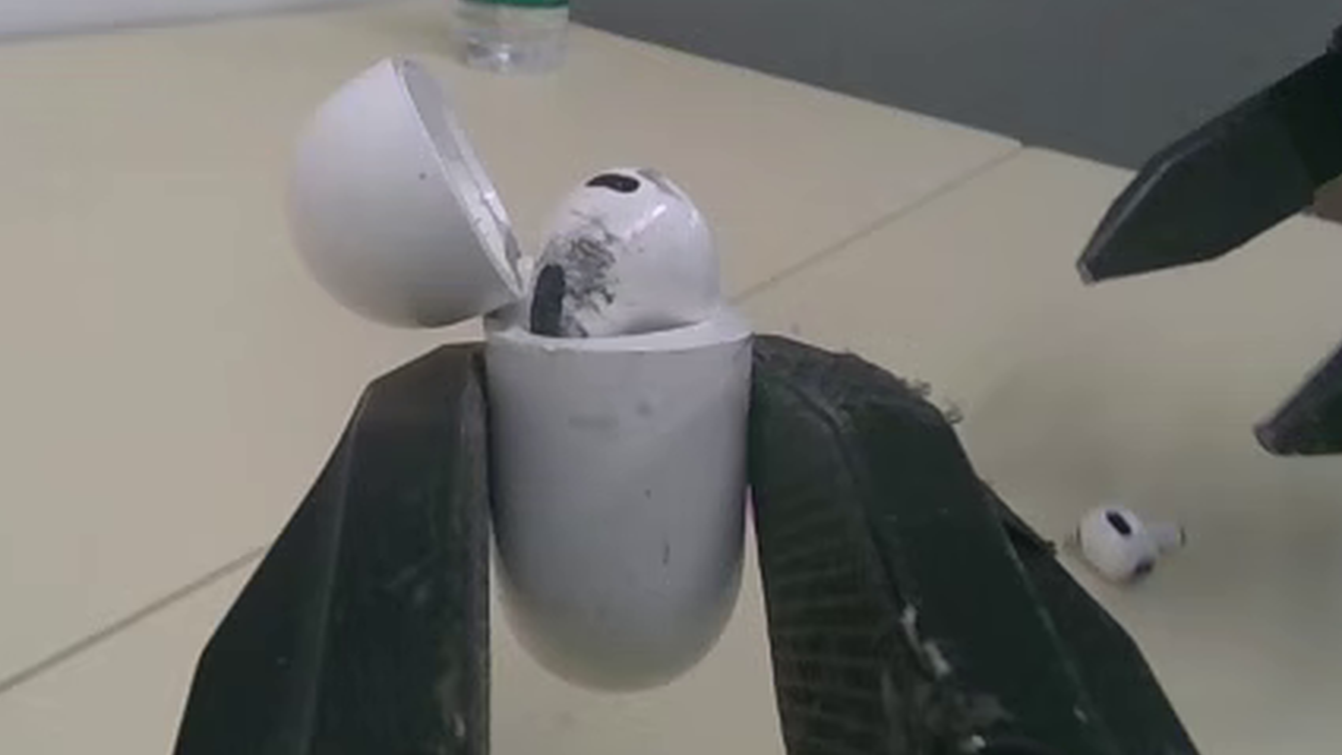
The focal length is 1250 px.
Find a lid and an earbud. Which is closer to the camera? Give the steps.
Lid: pixel (402, 232), depth ≈ 9.0 cm
Earbud: pixel (1125, 548), depth ≈ 27.5 cm
Depths: 9.0 < 27.5
Answer: lid
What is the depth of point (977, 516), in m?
0.069
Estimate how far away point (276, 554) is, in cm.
7.2
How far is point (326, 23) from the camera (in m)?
0.736
